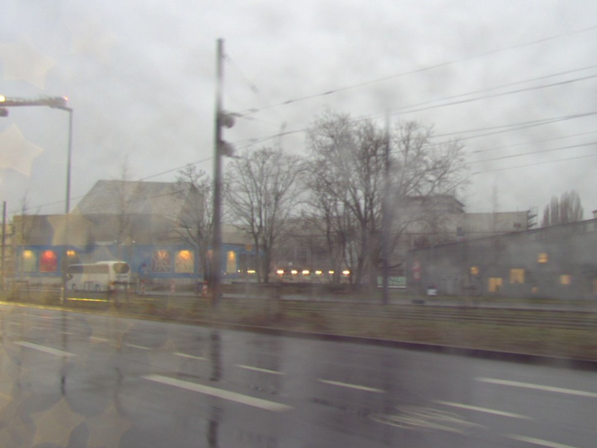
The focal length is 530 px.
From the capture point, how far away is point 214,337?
14054 mm

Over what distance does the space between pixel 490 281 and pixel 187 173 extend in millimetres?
35395

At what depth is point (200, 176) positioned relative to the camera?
62005 millimetres

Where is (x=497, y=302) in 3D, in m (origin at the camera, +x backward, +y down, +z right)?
(-43.07, 6.43, 16.96)

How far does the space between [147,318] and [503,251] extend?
3281cm

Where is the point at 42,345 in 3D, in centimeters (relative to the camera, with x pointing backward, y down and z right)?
(-1274, 271, -574)

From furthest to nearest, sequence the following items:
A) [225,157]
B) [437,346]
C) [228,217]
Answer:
1. [228,217]
2. [225,157]
3. [437,346]

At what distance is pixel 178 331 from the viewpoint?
51.3ft

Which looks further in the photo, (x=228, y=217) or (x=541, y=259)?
(x=228, y=217)

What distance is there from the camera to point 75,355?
11.0m

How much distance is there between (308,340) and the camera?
11.9 metres

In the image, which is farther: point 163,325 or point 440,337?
point 163,325

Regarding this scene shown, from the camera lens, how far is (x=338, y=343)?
11.3m

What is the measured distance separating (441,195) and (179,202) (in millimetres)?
30871

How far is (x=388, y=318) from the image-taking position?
19.3 metres

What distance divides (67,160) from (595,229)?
1362 inches

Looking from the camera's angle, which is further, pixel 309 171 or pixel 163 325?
pixel 309 171

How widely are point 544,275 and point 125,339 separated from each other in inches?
1257

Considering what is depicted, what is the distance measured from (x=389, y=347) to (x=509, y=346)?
8.05 feet

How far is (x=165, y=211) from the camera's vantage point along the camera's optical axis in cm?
6366

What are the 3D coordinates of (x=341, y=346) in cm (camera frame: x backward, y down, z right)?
(-1115, 254, 94)

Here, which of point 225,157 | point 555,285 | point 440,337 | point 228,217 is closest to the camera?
point 440,337

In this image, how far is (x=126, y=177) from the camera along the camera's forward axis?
76.2ft
